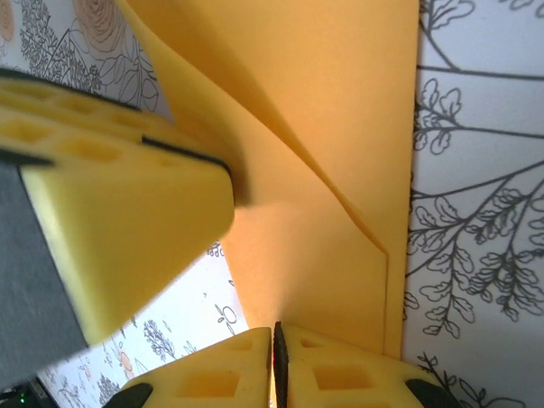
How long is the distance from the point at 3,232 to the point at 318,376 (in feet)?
0.196

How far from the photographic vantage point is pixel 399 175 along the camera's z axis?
0.062 meters

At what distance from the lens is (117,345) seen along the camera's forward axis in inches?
7.14

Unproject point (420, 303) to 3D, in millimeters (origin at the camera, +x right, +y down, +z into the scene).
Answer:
(28, 19, 65)

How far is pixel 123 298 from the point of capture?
6.5 centimetres

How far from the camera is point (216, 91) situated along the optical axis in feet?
0.274

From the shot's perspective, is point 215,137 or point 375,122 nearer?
point 375,122

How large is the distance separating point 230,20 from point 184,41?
1.7 centimetres

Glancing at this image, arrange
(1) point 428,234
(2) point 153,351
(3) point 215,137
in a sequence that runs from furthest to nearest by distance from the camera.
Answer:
(2) point 153,351, (3) point 215,137, (1) point 428,234

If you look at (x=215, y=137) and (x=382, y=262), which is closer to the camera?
(x=382, y=262)

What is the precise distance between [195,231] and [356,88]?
4.3cm

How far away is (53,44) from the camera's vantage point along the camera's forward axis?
148 mm

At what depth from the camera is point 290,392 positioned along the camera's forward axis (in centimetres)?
6.4

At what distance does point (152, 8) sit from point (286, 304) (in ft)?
0.279

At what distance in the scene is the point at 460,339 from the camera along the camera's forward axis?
2.43 inches

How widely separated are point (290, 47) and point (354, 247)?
4.1 centimetres

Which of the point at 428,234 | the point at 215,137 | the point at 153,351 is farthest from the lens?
the point at 153,351

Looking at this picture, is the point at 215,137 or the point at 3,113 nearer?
the point at 3,113

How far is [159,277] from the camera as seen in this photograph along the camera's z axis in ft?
0.230

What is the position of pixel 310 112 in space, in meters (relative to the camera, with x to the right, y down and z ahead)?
(0.008, -0.018, 0.070)

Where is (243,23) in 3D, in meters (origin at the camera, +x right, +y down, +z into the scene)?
(-0.006, -0.039, 0.075)

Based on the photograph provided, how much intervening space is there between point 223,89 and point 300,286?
0.163 feet

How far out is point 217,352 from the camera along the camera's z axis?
7.4 cm
